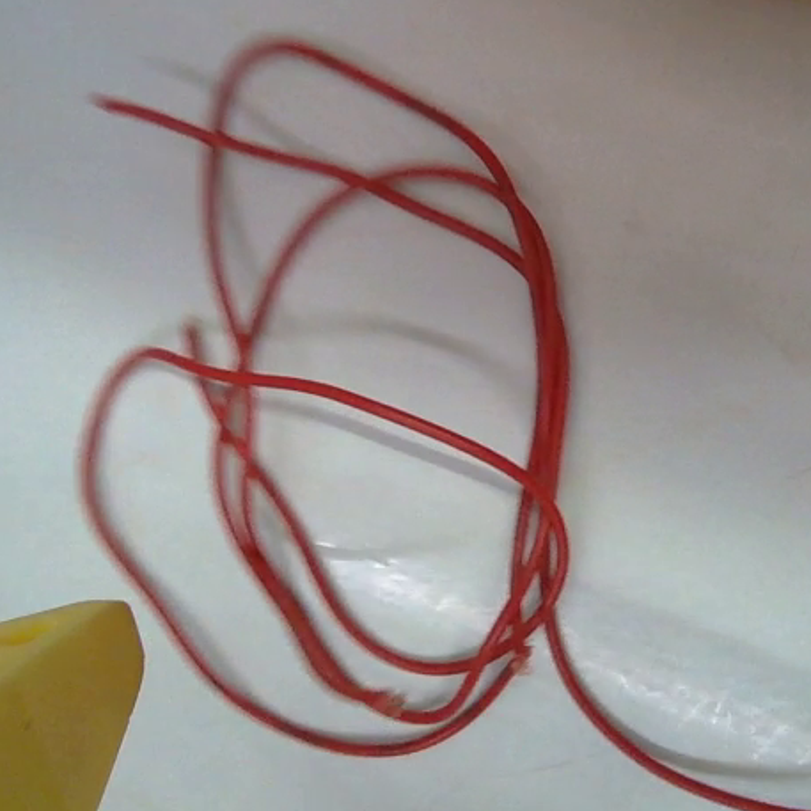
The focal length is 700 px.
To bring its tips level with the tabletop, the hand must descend 85 mm.
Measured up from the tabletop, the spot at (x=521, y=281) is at 0 mm.
